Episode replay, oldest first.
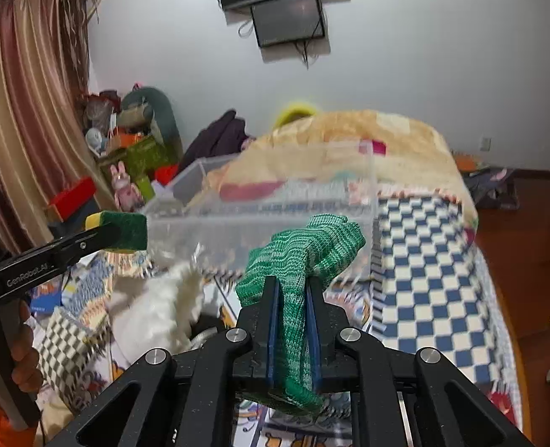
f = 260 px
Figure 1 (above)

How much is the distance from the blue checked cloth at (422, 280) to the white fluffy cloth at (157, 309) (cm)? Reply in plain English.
approx 21.9 cm

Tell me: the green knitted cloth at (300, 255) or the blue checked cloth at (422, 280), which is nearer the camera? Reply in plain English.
The green knitted cloth is closer.

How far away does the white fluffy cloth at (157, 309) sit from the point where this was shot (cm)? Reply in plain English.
Estimated at 16.2 cm.

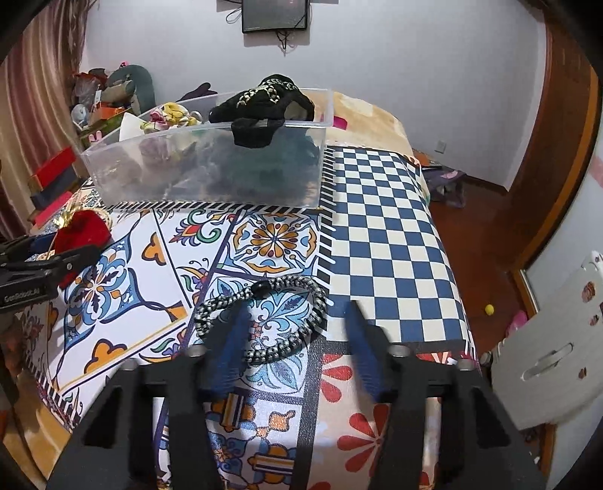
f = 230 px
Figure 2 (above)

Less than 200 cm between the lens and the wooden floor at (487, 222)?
yes

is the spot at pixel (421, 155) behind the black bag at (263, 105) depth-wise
yes

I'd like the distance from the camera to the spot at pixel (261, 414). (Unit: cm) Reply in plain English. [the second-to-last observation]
It's about 14.5 cm away.

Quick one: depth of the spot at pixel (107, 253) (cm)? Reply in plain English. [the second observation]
Approximately 16.1 cm.

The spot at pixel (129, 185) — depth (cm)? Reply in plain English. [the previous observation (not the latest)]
The camera is 109.0 cm from the spot at pixel (129, 185).

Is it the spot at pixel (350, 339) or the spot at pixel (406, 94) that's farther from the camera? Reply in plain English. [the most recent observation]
The spot at pixel (406, 94) is deeper.

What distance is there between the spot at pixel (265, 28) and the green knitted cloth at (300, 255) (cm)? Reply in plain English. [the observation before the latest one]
~156.8 cm

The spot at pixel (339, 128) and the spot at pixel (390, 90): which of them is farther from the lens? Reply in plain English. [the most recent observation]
I think the spot at pixel (390, 90).

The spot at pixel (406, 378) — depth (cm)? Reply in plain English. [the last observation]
Maybe 6.0 cm.

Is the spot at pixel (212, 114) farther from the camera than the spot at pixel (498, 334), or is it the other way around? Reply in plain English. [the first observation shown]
That's the spot at pixel (212, 114).

